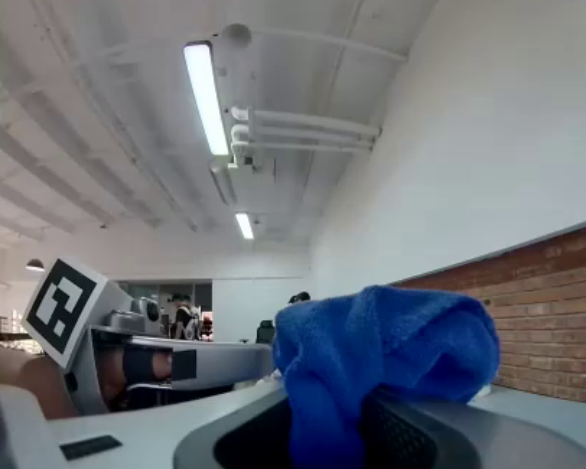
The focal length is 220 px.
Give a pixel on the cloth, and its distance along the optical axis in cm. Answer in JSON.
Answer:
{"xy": [368, 373], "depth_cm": 7.2}

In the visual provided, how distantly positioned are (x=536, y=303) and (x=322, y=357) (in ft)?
3.703

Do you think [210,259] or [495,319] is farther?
[210,259]

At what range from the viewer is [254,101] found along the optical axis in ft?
7.054

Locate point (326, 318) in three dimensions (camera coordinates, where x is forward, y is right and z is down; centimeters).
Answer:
(8.7, 1.4, 3.5)

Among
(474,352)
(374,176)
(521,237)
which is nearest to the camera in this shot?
(474,352)

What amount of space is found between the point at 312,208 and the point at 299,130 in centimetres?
216.4

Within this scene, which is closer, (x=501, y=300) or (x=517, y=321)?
(x=517, y=321)

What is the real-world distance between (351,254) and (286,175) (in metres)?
1.519

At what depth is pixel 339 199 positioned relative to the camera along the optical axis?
122.06 inches

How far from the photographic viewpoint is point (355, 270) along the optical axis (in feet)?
7.848

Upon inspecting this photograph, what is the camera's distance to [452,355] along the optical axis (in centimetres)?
7.0

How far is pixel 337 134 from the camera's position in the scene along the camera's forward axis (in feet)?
6.628

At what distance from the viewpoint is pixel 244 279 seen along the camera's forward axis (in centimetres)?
504.9

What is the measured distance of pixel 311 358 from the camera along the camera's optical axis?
0.250 ft

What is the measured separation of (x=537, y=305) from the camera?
542 mm

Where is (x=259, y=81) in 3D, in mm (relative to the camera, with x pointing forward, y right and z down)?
(2016, -365, -1488)

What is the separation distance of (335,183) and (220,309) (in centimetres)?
366.3
